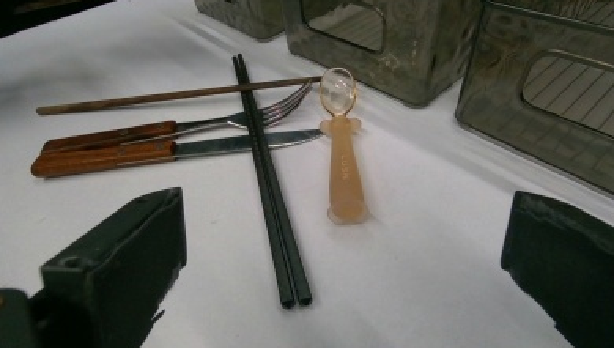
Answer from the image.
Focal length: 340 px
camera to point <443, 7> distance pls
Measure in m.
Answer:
0.19 m.
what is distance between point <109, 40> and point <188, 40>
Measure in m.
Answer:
0.11 m.
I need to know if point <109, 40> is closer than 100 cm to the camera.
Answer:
Yes.
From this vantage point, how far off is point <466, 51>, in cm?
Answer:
24 cm.
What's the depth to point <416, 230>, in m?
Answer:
0.17 m.
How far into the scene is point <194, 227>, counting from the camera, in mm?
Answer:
194 mm.
